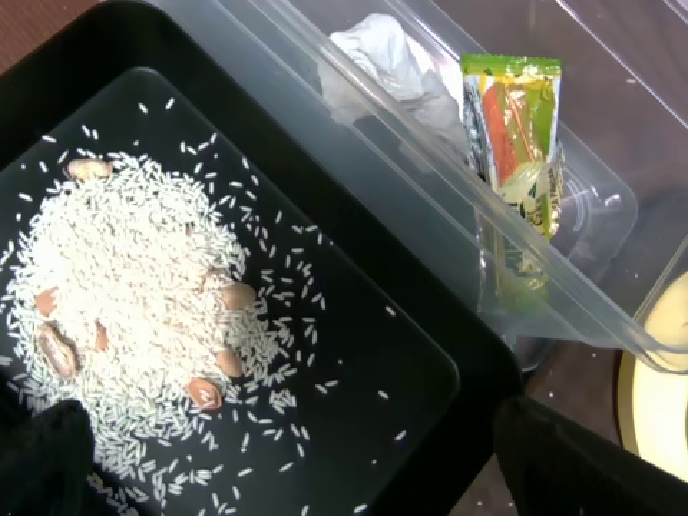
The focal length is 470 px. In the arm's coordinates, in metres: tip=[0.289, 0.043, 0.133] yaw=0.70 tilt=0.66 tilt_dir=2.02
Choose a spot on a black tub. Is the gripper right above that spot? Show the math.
Black tub: at (424, 356)
Where the gripper would land: (233, 376)
Gap right in the picture ≈ 0.101 m
Gap up in the picture ≈ 0.012 m
Picture right, in the arm's axes = (cos(yaw), sin(yaw)) = (cos(0.70), sin(0.70)) = (0.765, 0.644)
Picture up, in the arm's axes = (-sin(yaw), cos(yaw)) = (-0.644, 0.765)
Move = gap right × picture right + gap up × picture up = 0.101 × (0.765, 0.644) + 0.012 × (-0.644, 0.765) = (0.070, 0.074) m
New position = tip + move = (0.289, 0.043) + (0.070, 0.074) = (0.359, 0.117) m
Distance to move = √(0.070² + 0.074²) = 0.102 m
Lined up (within 0.02 m)? 0.102 ≥ 0.02, so no
